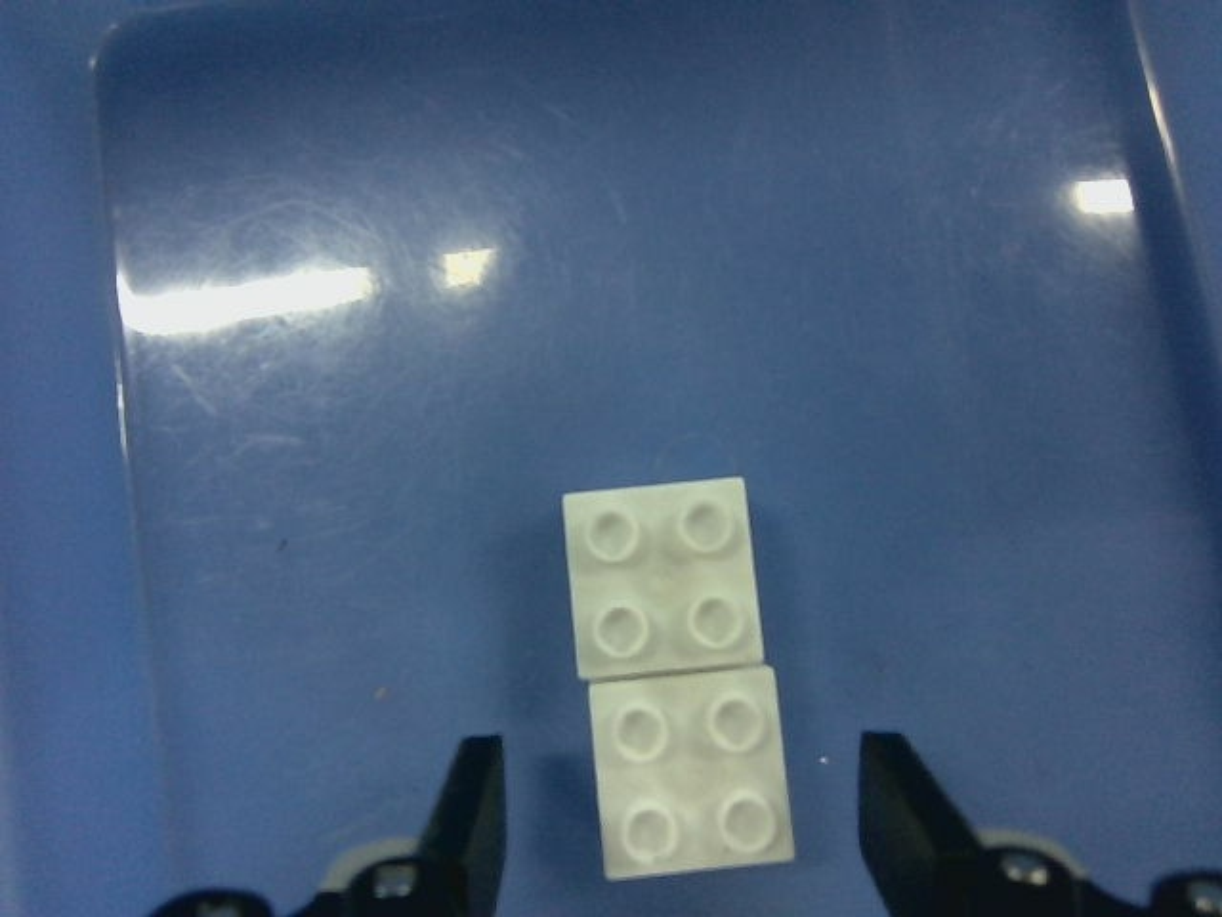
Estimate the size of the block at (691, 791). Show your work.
True size ≈ 3.2 cm
Edge pixels: (680, 675), (699, 867)
Apparent size = sqrt((699 - 680)^2 + (867 - 675)^2) = 193 px
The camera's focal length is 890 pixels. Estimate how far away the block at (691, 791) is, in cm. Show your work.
Distance from the camera = focal length * true size / apparent size = 890 * 3.2 / 193 = 14.8 cm
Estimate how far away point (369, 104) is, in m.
0.182
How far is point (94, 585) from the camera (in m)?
0.167
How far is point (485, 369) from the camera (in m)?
0.176
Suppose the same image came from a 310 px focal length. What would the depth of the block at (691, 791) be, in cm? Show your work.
Distance from the camera = focal length * true size / apparent size = 310 * 3.2 / 193 = 5.1 cm
